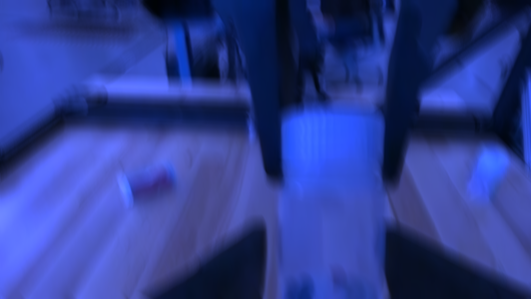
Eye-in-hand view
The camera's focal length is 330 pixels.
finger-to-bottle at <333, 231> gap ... 1.7 centimeters
